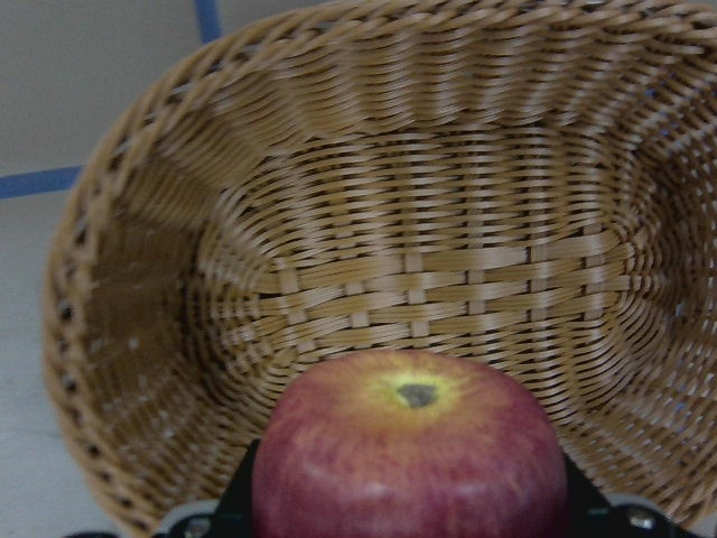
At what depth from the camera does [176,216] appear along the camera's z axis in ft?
0.733

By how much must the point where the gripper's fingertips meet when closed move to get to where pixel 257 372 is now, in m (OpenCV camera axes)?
(-0.063, -0.006, 0.099)

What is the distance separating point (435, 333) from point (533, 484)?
171 millimetres

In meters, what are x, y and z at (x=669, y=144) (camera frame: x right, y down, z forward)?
(0.159, -0.064, 0.268)

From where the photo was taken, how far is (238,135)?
0.218 m

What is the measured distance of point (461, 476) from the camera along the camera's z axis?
9.5 cm

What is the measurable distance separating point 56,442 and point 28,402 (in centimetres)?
2.4

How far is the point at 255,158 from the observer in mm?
239

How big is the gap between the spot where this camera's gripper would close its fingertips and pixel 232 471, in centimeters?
11.5

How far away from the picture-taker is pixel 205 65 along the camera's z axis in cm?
18.5

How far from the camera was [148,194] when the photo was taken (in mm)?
200

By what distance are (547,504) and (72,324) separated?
0.165 m

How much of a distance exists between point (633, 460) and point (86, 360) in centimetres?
26.1

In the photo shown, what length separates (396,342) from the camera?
26.6 centimetres

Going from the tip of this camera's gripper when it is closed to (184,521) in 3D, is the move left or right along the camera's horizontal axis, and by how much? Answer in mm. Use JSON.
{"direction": "left", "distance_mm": 47}

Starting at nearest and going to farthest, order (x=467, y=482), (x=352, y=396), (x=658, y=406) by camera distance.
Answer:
(x=467, y=482), (x=352, y=396), (x=658, y=406)

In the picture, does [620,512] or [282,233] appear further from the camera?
[282,233]

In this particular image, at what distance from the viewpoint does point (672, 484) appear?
251mm

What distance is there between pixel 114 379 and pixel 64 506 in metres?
0.109

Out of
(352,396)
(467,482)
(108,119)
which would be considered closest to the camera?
(467,482)

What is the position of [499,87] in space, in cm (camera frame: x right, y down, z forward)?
(6.4, -8.3, 24.0)

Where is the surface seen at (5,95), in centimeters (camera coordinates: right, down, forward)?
(-15.8, -7.7, 23.0)

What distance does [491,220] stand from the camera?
0.268 meters

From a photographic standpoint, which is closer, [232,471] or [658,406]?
[232,471]

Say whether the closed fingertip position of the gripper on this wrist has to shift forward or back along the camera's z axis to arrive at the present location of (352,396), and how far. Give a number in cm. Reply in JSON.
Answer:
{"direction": "back", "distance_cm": 4.4}

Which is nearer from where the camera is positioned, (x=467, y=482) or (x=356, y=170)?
(x=467, y=482)

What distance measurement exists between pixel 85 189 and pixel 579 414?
0.881 feet
